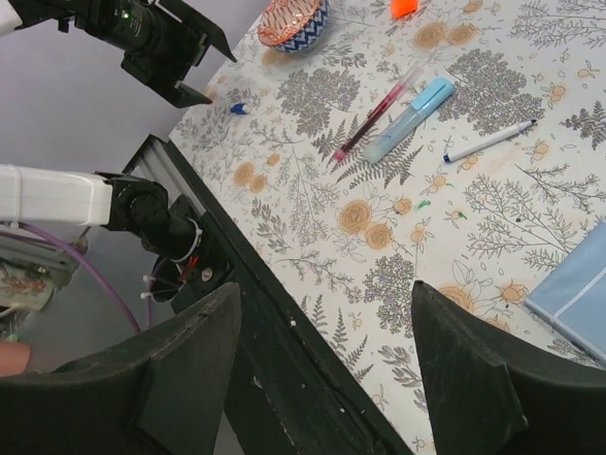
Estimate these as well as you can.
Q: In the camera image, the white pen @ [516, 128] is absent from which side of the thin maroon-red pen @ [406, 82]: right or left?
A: Left.
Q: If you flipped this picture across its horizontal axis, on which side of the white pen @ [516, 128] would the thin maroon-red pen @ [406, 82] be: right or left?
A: Left.
